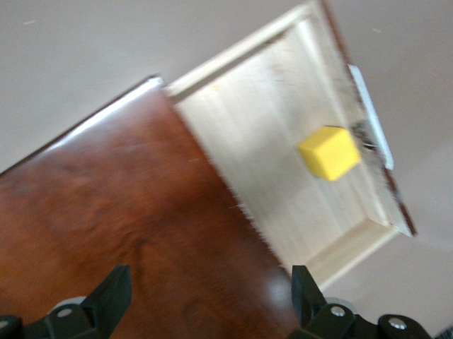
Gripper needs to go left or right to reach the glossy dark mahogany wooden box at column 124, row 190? left
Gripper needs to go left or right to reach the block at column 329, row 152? right
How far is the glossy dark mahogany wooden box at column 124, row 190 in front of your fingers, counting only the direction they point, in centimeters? ~8.4 cm
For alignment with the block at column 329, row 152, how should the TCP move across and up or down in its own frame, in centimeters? right 13.3 cm and up 7.2 cm
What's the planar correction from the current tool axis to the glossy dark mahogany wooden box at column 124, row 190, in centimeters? left 8.2 cm and up 3.9 cm
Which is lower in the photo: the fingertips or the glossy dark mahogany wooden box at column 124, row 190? the fingertips
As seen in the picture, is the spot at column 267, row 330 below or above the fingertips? below
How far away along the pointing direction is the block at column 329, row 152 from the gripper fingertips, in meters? ~0.176 m
